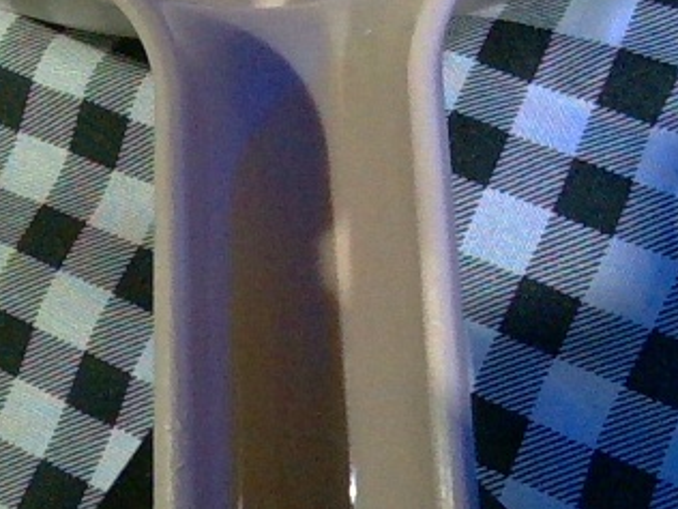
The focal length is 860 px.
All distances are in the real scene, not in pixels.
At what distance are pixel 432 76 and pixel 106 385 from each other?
86 millimetres

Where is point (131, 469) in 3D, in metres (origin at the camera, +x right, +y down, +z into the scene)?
(-0.021, 0.022, 0.085)

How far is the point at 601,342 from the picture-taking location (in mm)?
141

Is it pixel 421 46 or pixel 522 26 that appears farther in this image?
pixel 522 26

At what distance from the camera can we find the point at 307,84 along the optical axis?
10.7 cm

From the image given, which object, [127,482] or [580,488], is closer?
[127,482]

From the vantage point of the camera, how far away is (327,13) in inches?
4.36

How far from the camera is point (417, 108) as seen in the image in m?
0.084

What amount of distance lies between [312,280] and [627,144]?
0.232 ft

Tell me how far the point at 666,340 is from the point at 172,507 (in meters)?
0.093

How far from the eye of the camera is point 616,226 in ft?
0.471

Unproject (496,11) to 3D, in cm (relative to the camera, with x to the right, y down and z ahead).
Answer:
(2.6, -4.1, 15.2)

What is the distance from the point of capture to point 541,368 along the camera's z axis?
141mm

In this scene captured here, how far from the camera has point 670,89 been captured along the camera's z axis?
0.482 ft

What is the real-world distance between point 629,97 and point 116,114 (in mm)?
87

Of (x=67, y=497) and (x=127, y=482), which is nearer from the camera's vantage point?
(x=127, y=482)

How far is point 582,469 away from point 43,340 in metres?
0.091

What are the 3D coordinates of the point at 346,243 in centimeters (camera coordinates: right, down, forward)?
(0.1, -0.1, 9.8)

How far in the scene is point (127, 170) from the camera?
0.151m

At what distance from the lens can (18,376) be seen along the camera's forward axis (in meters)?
0.145

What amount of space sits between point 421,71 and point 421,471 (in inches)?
1.47
